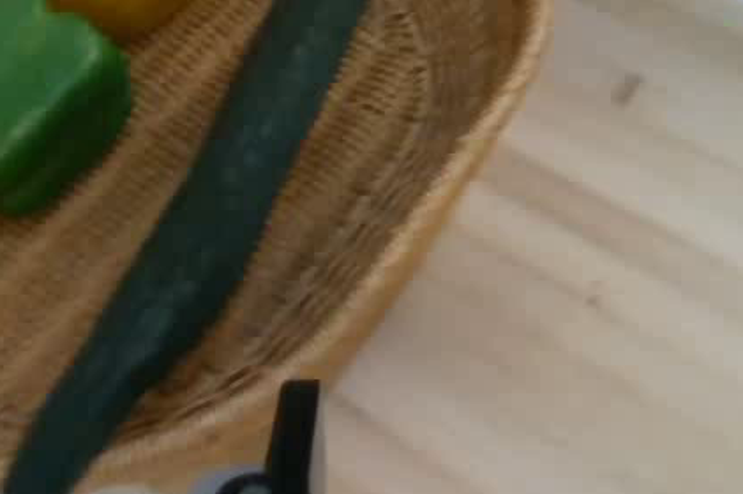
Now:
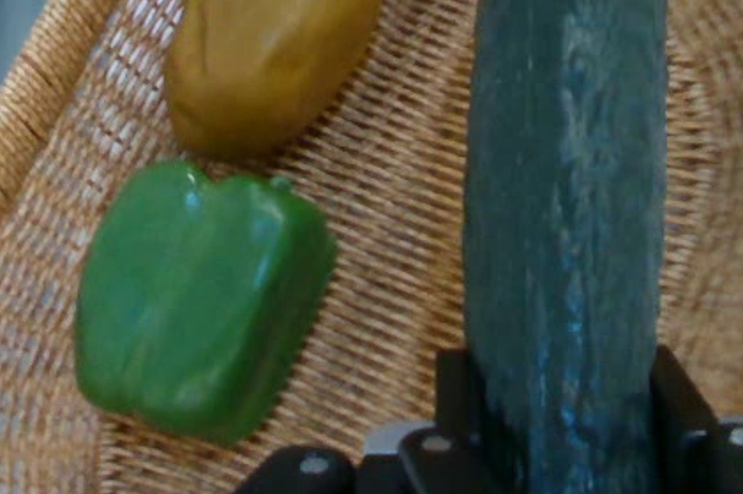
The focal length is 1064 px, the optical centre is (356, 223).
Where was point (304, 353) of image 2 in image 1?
[88, 180]
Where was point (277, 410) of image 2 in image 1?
[55, 214]
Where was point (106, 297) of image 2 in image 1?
out of view
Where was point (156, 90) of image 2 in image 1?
out of view
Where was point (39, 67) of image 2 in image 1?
out of view
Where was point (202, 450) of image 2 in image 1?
out of view
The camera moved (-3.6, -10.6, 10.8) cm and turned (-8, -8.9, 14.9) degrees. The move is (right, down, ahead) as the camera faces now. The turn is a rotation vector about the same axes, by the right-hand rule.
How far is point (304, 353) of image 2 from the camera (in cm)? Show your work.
Same point in image 1: (88, 180)
Lens distortion: small
With the camera's turn undone = (88, 180) rotated by (8, 8.9, -14.9) degrees = (234, 83)
Disparity in y = 83 - 353 = -270 px
Pixels from centre = 83 - 223 = -140 px
Depth = (focal length × move down - pixels from centre × move ahead) / disparity = (1064 × (-10.6) - (-140) × 10.8) / (-270) = (-11278.4 - (-1512)) / (-270) = -9766.4 / (-270) = 36.2 cm
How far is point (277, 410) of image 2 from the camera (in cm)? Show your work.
Same point in image 1: (55, 214)
Lens distortion: small
With the camera's turn undone = (55, 214) rotated by (8, 8.9, -14.9) degrees = (213, 123)
Disparity in y = 123 - 410 = -287 px
Pixels from centre = 123 - 223 = -100 px
Depth = (focal length × move down - pixels from centre × move ahead) / disparity = (1064 × (-10.6) - (-100) × 10.8) / (-287) = (-11278.4 - (-1080)) / (-287) = -10198.4 / (-287) = 35.5 cm
